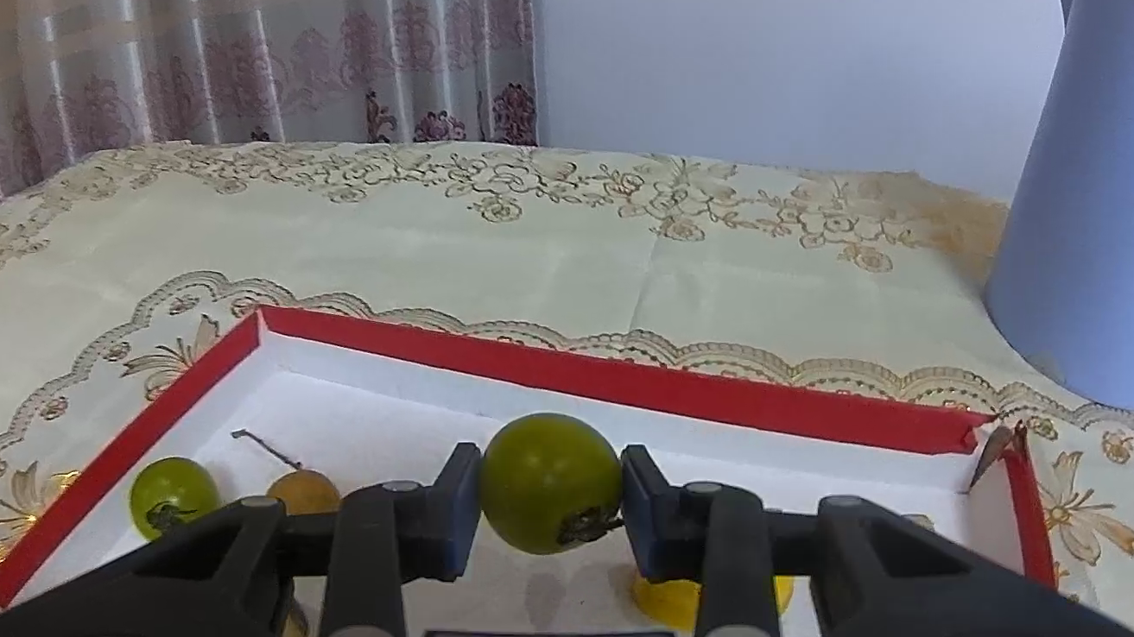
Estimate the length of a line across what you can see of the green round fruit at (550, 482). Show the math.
Real size ≈ 2.9 cm
Edges: (550, 413), (550, 553)
Size in pixels = 553 - 413 = 140 px
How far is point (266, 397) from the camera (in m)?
0.265
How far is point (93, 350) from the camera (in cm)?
30.1
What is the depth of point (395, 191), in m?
0.449
